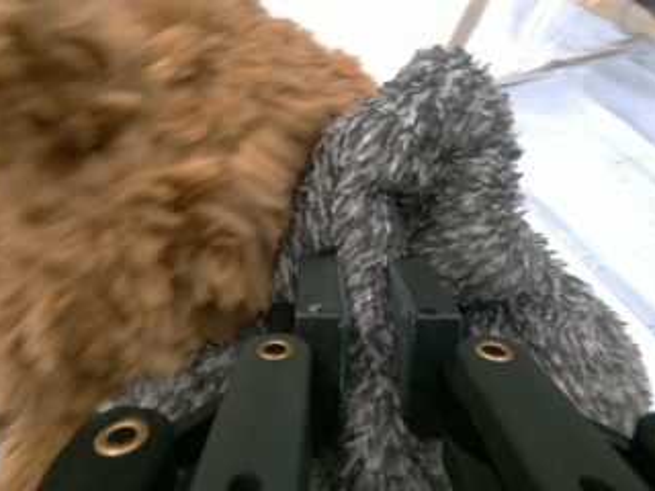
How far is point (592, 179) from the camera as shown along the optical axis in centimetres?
25.7

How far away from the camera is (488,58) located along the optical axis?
34.7 centimetres

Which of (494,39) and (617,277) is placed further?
(494,39)

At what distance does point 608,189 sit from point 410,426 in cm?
23.3

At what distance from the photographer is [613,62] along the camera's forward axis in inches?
13.35

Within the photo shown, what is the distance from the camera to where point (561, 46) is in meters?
0.358

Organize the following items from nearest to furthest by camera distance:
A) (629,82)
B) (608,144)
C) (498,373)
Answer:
(498,373), (608,144), (629,82)

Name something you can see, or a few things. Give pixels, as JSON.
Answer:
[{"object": "brown bear", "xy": [86, 185]}]

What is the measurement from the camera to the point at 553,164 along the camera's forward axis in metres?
0.267

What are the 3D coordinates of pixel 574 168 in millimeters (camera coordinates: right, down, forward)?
(144, -45, 263)

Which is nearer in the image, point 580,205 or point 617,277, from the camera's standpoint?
point 617,277

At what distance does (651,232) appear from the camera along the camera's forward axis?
230 mm

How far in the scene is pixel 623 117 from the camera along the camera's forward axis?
294 millimetres

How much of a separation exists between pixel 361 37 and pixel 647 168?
23.4 cm

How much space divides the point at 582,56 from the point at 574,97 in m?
0.054

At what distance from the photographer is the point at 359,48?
0.365 m

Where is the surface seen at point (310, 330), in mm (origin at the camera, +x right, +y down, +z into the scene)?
(-3, 14, 73)

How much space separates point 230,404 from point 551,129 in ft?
0.962
